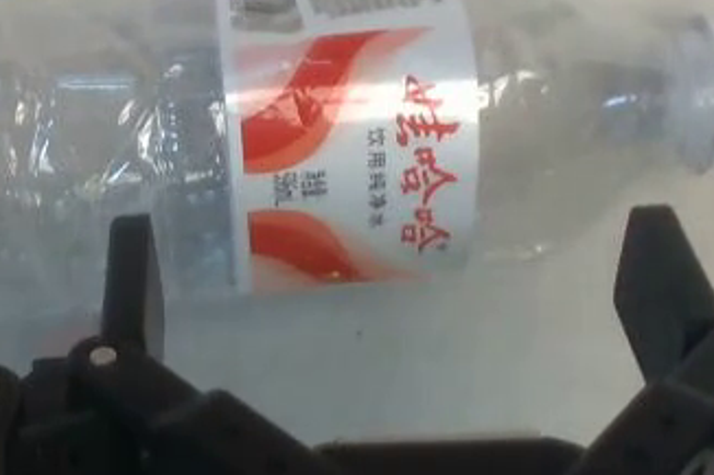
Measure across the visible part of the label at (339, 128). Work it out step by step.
Actual span ≈ 4.7 cm
Endpoints: (229, 137), (475, 117)
Apparent span = √((475 - 229)² + (137 - 117)²) = 247 px
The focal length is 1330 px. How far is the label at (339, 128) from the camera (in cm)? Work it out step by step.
Distance from the camera = focal length · actual span / apparent span = 1330 · 4.7 / 247 = 25.3 cm
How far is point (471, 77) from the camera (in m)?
0.25
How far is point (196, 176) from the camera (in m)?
0.26
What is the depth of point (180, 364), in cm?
36.0
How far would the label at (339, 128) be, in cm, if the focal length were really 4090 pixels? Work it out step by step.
Distance from the camera = focal length · actual span / apparent span = 4090 · 4.7 / 247 = 77.8 cm
